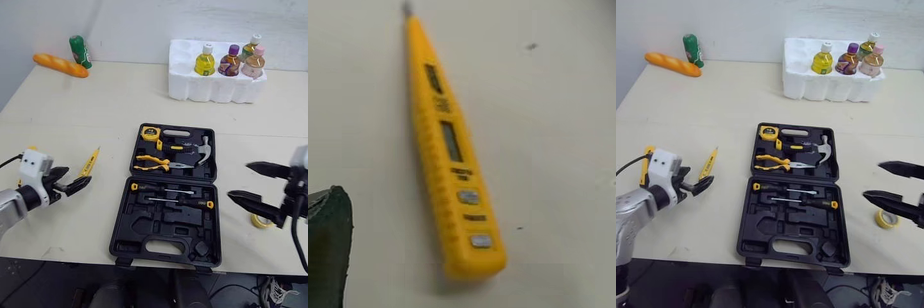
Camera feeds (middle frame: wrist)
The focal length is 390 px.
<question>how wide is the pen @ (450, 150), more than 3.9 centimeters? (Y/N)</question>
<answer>N</answer>
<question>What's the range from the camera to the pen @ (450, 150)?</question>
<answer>roughly 119 millimeters</answer>
